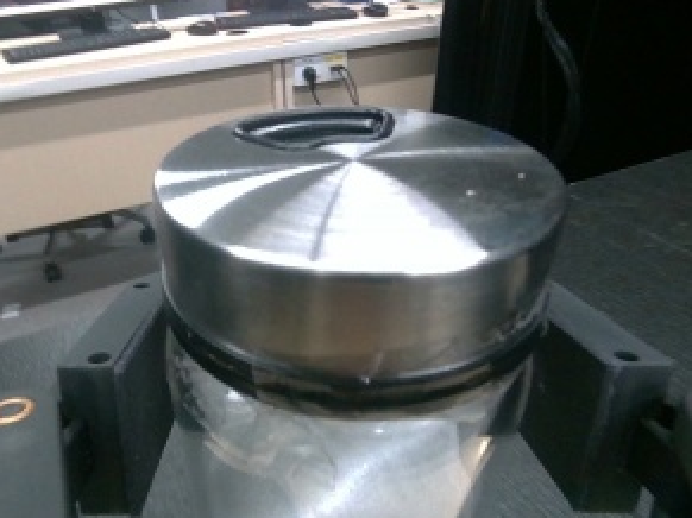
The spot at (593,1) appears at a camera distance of 4 feet.
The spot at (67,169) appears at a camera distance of 4 feet.
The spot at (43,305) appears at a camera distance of 5 feet.
